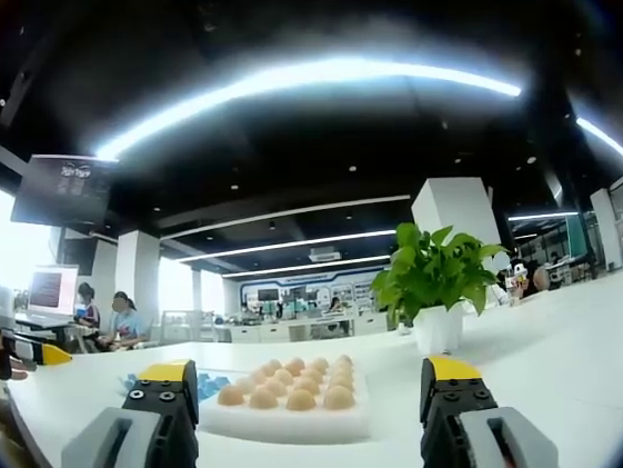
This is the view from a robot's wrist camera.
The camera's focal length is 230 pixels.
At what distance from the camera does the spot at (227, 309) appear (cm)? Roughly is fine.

568 cm.

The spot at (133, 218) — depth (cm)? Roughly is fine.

334 cm.

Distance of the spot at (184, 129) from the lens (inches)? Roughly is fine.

85 in.

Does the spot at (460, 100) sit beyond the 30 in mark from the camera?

Yes.

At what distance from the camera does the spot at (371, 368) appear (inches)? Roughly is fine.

19 in.

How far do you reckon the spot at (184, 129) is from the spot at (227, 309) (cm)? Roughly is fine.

481 cm.

